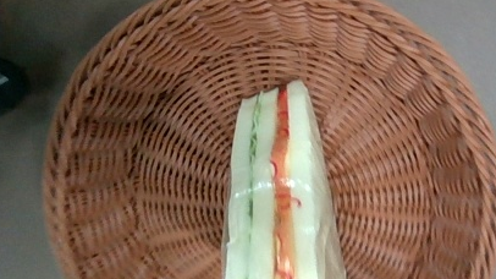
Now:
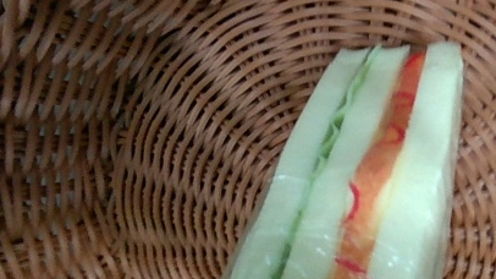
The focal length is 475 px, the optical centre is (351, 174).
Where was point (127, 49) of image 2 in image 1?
[127, 131]
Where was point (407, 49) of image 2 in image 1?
[277, 89]
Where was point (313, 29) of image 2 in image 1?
[226, 92]
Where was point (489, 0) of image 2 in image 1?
[315, 50]
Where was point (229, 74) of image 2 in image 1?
[187, 129]
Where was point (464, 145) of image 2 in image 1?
[328, 131]
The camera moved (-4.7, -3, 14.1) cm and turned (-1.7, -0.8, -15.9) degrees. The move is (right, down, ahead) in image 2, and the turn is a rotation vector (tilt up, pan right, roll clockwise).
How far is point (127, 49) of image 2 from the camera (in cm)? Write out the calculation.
Match in image 1: (127, 131)
Lens distortion: small
Corrected for the turn = (127, 131) rotated by (1.7, 0.8, 15.9) degrees = (156, 58)
Parallax in x = 156 - 127 = 29 px
Pixels from centre = 156 - 351 = -195 px
Depth = (focal length · move right - pixels from centre · move ahead) / parallax = (475 · (-4.7) - (-195) · 14.1) / 29 = (-2232.5 - (-2749.5)) / 29 = 517 / 29 = 17.8 cm
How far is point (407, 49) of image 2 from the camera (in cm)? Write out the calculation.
Match in image 1: (277, 89)
Lens distortion: small
Corrected for the turn = (277, 89) rotated by (1.7, 0.8, 15.9) degrees = (311, 58)
Parallax in x = 311 - 407 = -96 px
Pixels from centre = 311 - 351 = -40 px
Depth = (focal length · move right - pixels from centre · move ahead) / parallax = (475 · (-4.7) - (-40) · 14.1) / (-96) = (-2232.5 - (-564)) / (-96) = -1668.5 / (-96) = 17.4 cm
